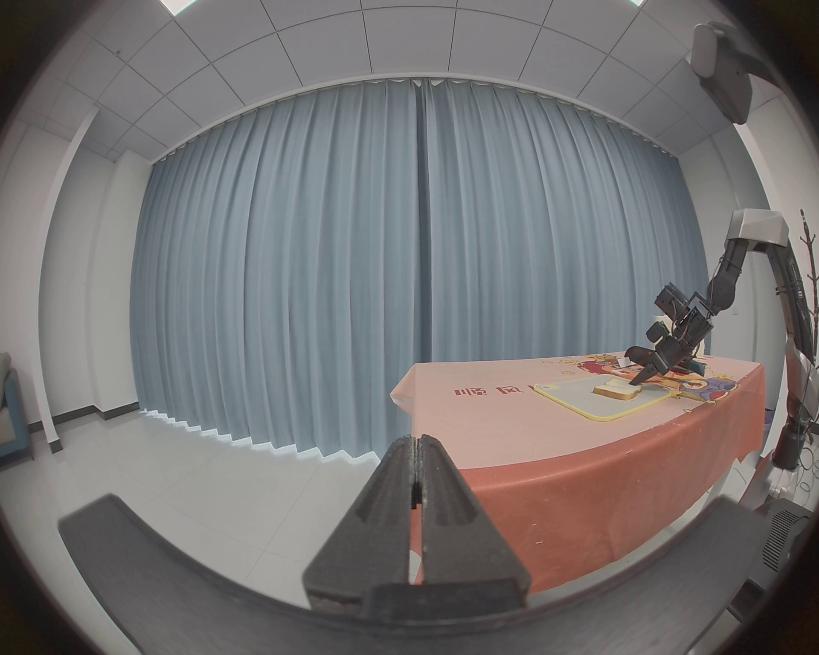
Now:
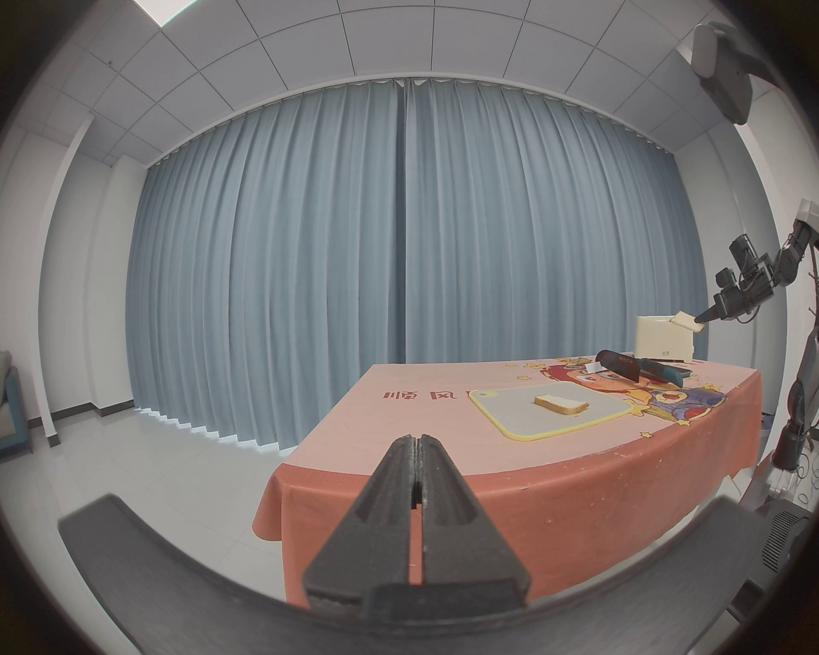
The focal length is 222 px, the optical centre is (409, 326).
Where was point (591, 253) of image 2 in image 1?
[604, 254]
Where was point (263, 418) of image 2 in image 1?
[280, 419]
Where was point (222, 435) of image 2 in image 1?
[235, 438]
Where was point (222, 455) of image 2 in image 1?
[236, 459]
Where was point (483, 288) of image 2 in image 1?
[505, 287]
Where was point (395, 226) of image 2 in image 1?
[418, 225]
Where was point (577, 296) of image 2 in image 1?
[591, 295]
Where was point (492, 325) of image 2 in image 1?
[513, 324]
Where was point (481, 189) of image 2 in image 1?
[501, 191]
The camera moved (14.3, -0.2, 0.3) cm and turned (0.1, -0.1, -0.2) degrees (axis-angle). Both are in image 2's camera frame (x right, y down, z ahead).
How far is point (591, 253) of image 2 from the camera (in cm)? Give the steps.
In image 1: (604, 254)
Lens distortion: too large to triangulate
Depth ~ 119.4 cm
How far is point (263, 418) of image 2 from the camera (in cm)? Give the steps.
In image 1: (280, 419)
Lens distortion: too large to triangulate
Depth ~ 132.8 cm
